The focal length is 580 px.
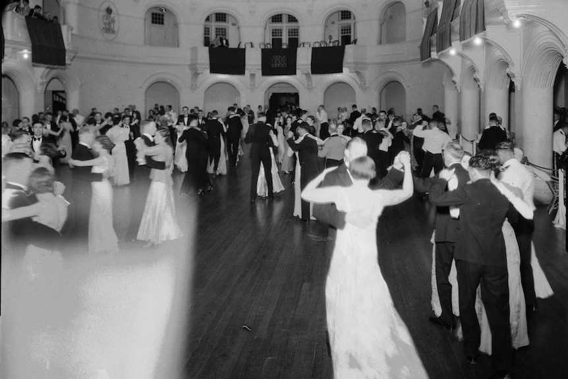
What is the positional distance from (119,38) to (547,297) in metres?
23.1

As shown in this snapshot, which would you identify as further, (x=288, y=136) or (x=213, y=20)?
(x=213, y=20)

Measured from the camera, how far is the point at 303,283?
6.39 metres

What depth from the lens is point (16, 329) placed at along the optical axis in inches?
172

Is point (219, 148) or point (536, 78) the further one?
point (219, 148)

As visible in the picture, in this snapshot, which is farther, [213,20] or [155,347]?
[213,20]

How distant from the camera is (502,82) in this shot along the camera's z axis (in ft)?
46.1

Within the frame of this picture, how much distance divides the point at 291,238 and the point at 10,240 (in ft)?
16.0

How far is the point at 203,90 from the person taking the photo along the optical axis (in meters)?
27.4

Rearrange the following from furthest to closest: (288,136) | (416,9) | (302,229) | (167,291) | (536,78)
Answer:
(416,9) → (288,136) → (536,78) → (302,229) → (167,291)

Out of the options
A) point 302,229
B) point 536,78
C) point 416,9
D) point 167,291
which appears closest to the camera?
point 167,291

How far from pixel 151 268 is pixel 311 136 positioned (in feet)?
11.9

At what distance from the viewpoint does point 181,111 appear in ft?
89.1

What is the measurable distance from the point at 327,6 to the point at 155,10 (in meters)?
8.08

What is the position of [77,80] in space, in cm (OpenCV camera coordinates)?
(-808, -428, 2267)

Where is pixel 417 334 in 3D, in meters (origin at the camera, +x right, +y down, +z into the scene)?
(1.13, 1.23, 4.93)

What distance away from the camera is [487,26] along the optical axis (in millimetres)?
11680

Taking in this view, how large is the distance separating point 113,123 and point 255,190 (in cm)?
698

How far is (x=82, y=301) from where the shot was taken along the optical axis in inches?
223

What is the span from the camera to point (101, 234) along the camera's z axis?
7.23 meters

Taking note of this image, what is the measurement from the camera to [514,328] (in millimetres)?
4555

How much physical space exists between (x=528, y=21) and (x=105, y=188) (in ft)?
27.5

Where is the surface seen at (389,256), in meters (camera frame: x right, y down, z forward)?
(1.37, 0.86, 7.51)
